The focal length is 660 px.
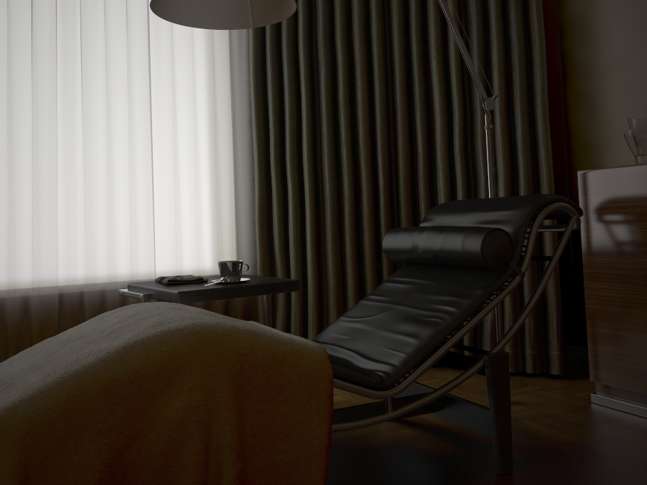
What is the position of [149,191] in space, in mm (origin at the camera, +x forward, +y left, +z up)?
(3288, 874, 255)

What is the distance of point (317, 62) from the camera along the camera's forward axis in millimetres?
3340

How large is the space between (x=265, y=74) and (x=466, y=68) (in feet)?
3.46

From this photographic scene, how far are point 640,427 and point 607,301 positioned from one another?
447 mm

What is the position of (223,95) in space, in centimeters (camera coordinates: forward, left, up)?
(349, 54, 79)

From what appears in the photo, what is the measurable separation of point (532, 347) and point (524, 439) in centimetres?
85

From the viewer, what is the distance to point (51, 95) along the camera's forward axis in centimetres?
308

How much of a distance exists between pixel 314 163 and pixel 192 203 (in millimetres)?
668

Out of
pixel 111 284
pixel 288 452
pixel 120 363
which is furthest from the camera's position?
pixel 111 284

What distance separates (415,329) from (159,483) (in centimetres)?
83

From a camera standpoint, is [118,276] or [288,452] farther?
[118,276]

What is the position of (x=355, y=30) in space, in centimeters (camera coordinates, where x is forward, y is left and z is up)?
(325, -16, 107)

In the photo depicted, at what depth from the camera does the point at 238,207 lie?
11.5 ft

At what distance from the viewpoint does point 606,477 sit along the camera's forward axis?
6.23 feet

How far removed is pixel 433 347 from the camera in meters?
1.87

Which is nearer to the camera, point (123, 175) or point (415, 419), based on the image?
point (415, 419)

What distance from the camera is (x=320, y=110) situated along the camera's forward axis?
3.34 meters

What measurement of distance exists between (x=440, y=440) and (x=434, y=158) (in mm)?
1499

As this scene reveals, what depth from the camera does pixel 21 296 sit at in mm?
3073

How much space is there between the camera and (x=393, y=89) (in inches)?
129

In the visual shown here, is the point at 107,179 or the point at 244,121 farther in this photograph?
the point at 244,121

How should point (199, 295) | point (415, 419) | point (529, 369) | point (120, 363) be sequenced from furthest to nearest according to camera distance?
point (529, 369) → point (415, 419) → point (199, 295) → point (120, 363)

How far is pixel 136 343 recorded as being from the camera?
59.5 inches
